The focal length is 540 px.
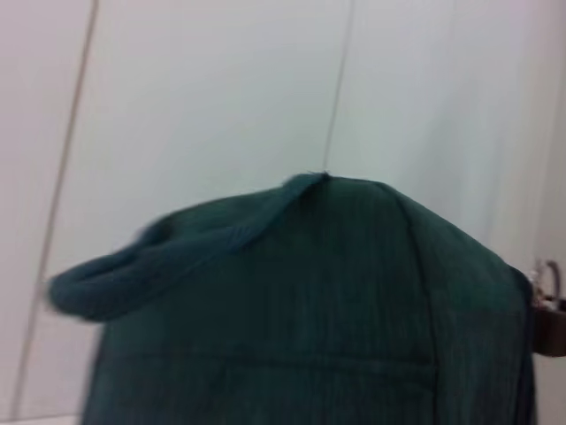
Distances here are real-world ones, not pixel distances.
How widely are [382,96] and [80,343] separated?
596 mm

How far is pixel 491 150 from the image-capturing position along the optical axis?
4.179 feet

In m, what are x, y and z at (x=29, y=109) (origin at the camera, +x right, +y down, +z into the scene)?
(-0.205, -0.088, 0.452)

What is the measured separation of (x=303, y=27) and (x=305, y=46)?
2.4cm

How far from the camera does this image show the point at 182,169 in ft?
1.903

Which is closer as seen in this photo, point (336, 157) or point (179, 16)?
point (179, 16)

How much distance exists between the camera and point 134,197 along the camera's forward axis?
1.766ft

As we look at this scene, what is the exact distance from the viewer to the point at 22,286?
0.465 m

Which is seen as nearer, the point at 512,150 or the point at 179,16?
the point at 179,16

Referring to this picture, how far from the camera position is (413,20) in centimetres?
92.1

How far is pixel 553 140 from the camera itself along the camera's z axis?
163.1 centimetres

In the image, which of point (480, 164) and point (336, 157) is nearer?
point (336, 157)

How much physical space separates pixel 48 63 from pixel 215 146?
202 mm

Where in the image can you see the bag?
[309, 310]

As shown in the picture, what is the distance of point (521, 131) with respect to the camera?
142.5 cm

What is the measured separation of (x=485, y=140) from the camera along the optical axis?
48.84 inches

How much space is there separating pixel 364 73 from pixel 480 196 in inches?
22.49

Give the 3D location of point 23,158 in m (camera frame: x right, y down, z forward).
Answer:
(-0.211, -0.047, 0.453)
